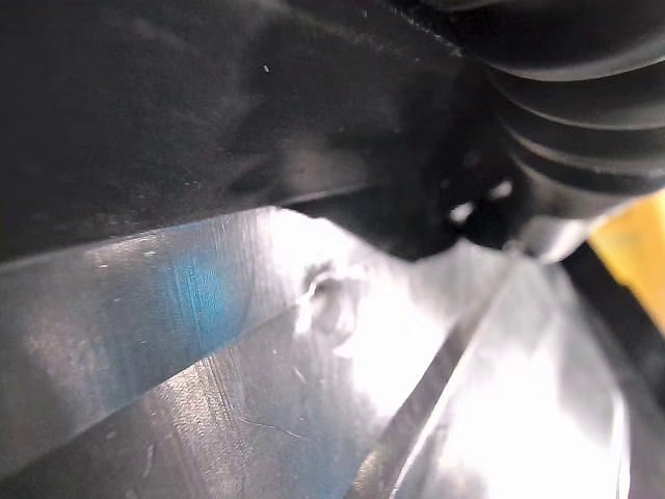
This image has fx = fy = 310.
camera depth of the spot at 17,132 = 3.9 centimetres.
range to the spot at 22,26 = 3.6 centimetres.
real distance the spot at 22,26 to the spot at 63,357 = 4.6 centimetres.
